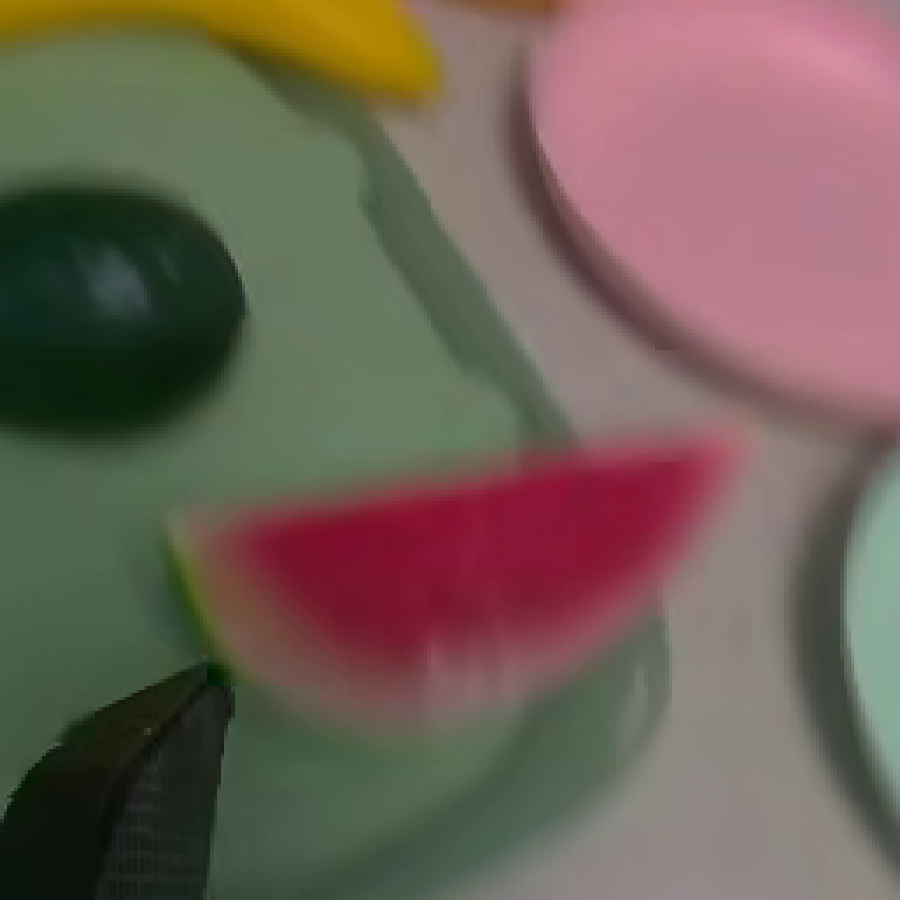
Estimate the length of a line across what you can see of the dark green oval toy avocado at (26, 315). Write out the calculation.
Real size ~ 5.2 cm
Edges: (26, 190), (26, 425)
Size in pixels = 425 - 190 = 235 px
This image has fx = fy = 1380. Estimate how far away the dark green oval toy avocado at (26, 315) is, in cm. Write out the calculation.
Depth = focal length * real size / size in pixels = 1380 * 5.2 / 235 = 30.5 cm
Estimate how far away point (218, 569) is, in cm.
31.6
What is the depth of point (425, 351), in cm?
37.1
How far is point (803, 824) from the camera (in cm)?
33.1
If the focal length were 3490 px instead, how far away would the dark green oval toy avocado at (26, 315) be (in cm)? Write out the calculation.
Depth = focal length * real size / size in pixels = 3490 * 5.2 / 235 = 77.2 cm
